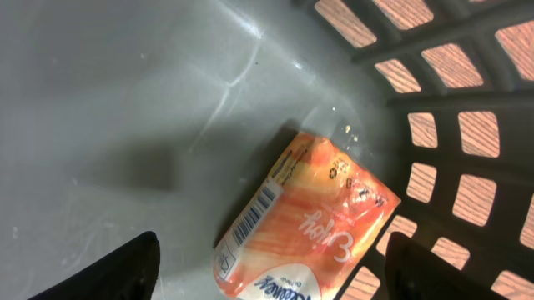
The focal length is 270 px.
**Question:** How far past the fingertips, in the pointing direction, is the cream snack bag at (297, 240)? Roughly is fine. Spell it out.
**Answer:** Two centimetres.

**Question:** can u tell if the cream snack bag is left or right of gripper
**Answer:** Right.

